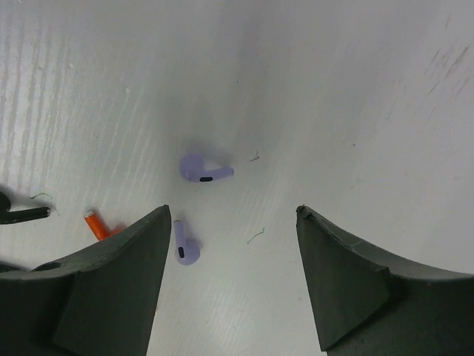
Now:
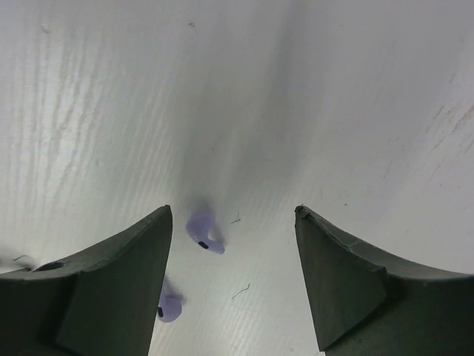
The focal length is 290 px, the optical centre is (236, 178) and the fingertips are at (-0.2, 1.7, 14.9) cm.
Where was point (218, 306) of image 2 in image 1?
[233, 250]
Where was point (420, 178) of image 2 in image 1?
[418, 120]
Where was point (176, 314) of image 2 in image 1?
[195, 257]
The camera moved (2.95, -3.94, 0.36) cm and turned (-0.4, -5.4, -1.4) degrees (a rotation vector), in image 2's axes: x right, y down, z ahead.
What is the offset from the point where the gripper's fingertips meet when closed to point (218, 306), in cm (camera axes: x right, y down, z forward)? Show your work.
Same point in image 1: (233, 250)
Lens distortion: small
Corrected for the turn = (233, 250) rotated by (0.4, 5.4, 1.4) degrees = (259, 248)
Shift in y = 248 − 306 = -58 px
Pixels from centre = 248 − 178 = 70 px
Depth = (focal length × move down − pixels from centre × move ahead) ÷ shift = (290 × (-3.94) − 70 × 0.36) ÷ (-58) = (-1142.6 − 25.2) ÷ (-58) = -1167.8 ÷ (-58) = 20.1 cm
Right of the camera = (x − centre x) × depth ÷ focal length = (218 − 236) × 20.1 ÷ 290 = -1.2 cm
Down from the camera = (y − centre y) × depth ÷ focal length = (306 − 178) × 20.1 ÷ 290 = 8.9 cm
From the fingertips = (right, down, depth) − fingertips = (-1.2, 8.9, 20.1) − (-0.2, 1.7, 14.9) = (-1.0, 7.2, 5.2) cm
If I closed now, would that point be between the fingertips? no
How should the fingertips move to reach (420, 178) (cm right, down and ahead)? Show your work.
Same point in image 1: (418, 120)
Lens distortion: small
Corrected for the turn = (418, 120) rotated by (0.4, 5.4, 1.4) degrees = (460, 119)
Shift in y = 119 − 178 = -59 px
Pixels from centre = 119 − 178 = -59 px
Depth = (focal length × move down − pixels from centre × move ahead) ÷ shift = (290 × (-3.94) − (-59) × 0.36) ÷ (-59) = (-1142.6 − (-21.24)) ÷ (-59) = -1121.36 ÷ (-59) = 19.0 cm
Right of the camera = (x − centre x) × depth ÷ focal length = (420 − 236) × 19.0 ÷ 290 = 12.1 cm
Down from the camera = (y − centre y) × depth ÷ focal length = (178 − 178) × 19.0 ÷ 290 = 0.0 cm
From the fingertips = (right, down, depth) − fingertips = (12.1, 0.0, 19.0) − (-0.2, 1.7, 14.9) = (12.3, -1.7, 4.1) cm
If I closed now, would that point be between the fingertips? no
